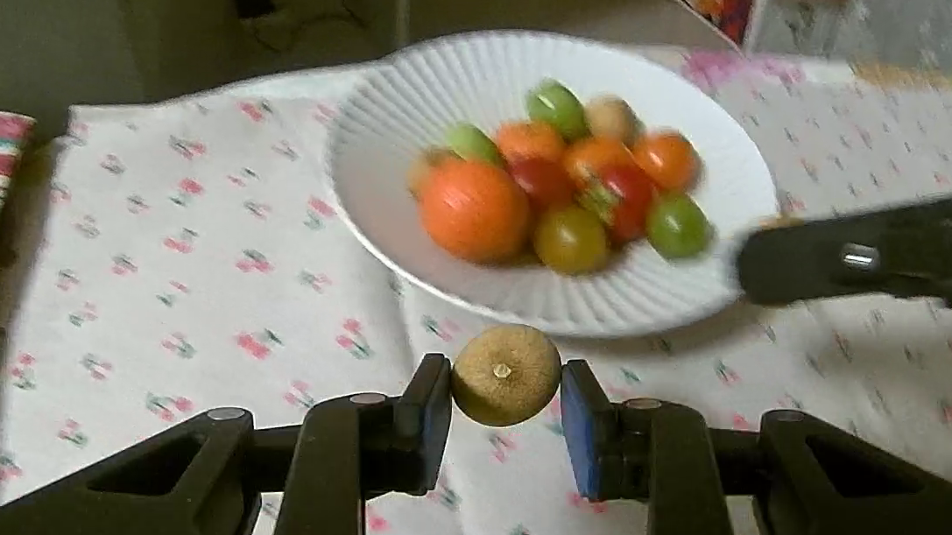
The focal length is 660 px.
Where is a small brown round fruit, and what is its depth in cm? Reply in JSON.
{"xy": [507, 383], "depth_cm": 14.1}
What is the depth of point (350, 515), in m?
0.07
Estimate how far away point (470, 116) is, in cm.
34.3
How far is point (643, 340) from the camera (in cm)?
27.6
